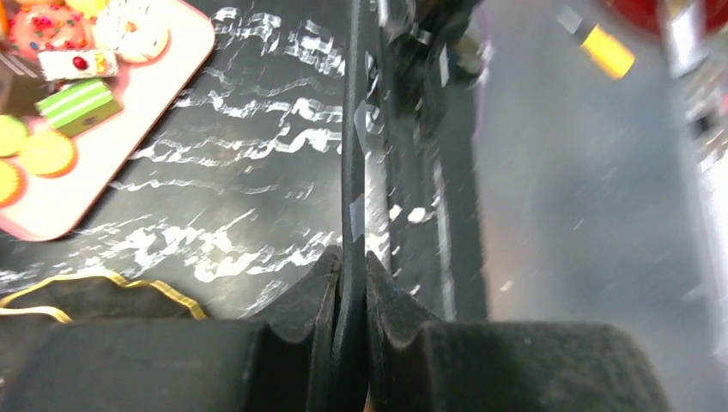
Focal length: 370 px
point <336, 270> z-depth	4.5 in
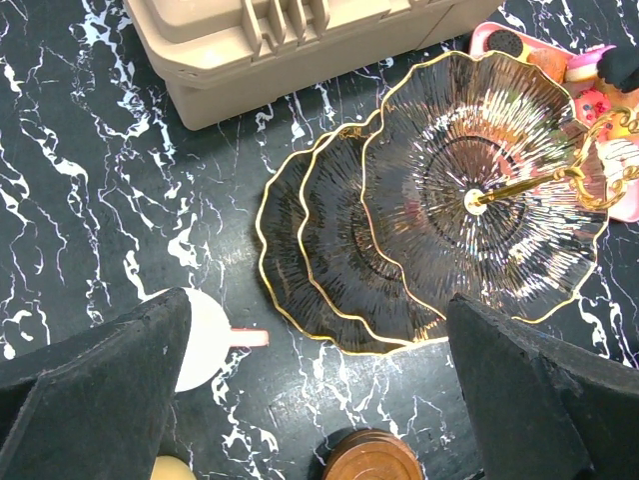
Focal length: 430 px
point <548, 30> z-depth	24.4 in
